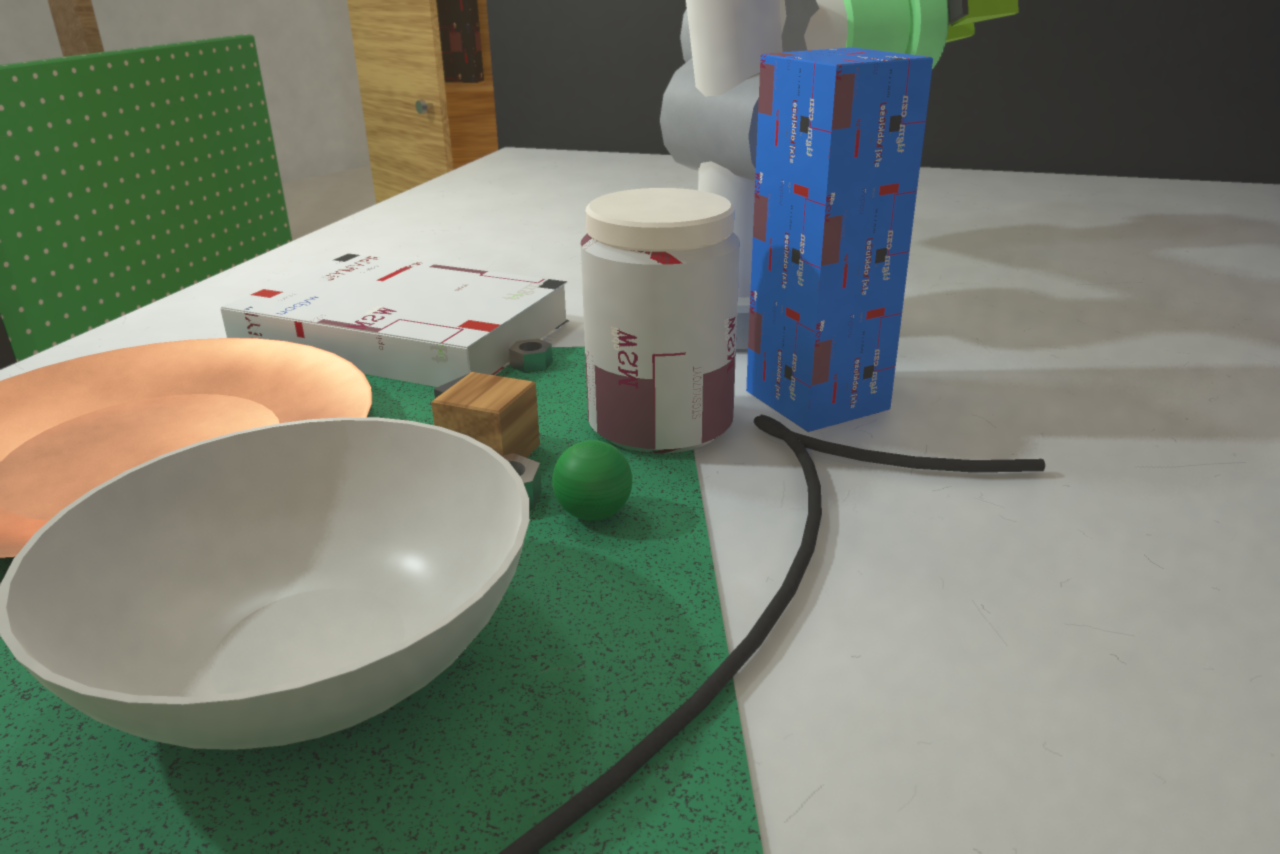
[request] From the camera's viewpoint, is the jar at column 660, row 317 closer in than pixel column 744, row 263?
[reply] yep
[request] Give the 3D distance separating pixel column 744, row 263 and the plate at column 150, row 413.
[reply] 398 millimeters
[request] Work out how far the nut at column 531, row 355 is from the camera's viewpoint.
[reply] 627 millimeters
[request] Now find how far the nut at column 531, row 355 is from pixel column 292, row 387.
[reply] 153 millimeters
